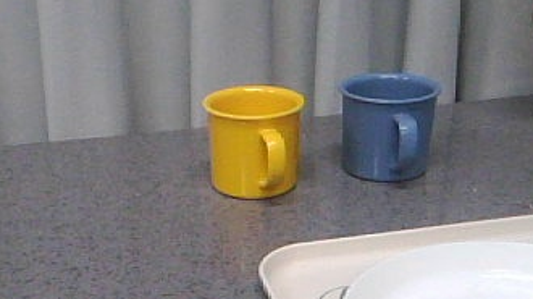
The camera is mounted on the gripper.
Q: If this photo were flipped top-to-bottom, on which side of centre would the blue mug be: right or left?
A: right
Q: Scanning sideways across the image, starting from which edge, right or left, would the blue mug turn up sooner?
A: right
